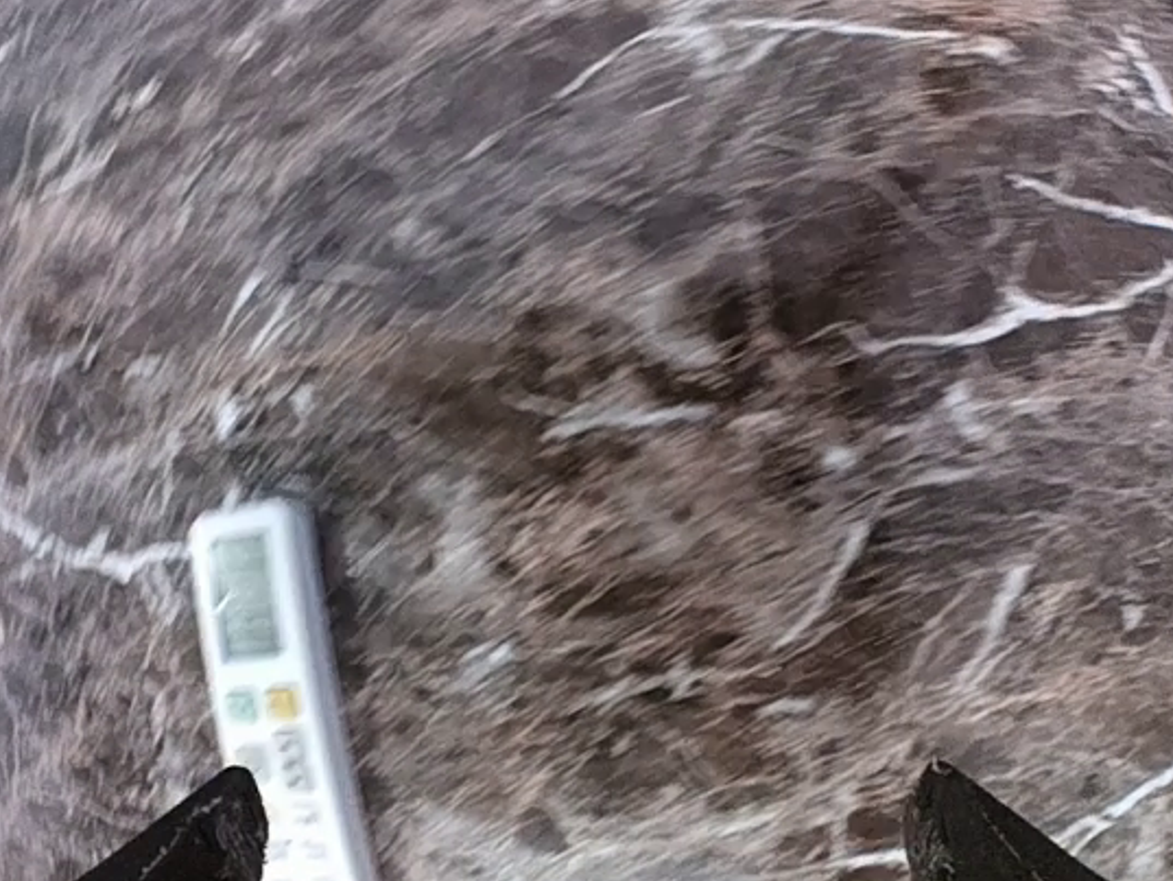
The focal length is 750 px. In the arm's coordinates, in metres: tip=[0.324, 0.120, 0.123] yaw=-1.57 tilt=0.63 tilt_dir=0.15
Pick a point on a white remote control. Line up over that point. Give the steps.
White remote control: at (265, 639)
Where the gripper would land: (632, 691)
Error right in the image ≈ -0.106 m
Error up in the image ≈ 0.013 m
Image right, in the arm's axes = (cos(yaw), sin(yaw)) = (cos(-1.57), sin(-1.57)) = (0.001, -1.000)
Image up, in the arm's axes = (-sin(yaw), cos(yaw)) = (1.000, 0.001)
Move = error right · image right + error up · image up = -0.106 · (0.001, -1.000) + 0.013 · (1.000, 0.001) = (0.013, 0.106) m
Target = tip + move = (0.324, 0.120) + (0.013, 0.106) = (0.337, 0.226) m
Length of the move = √(0.013² + 0.106²) = 0.107 m
Lined up before the move (within 0.02 m)? 0.107 ≥ 0.02, so no
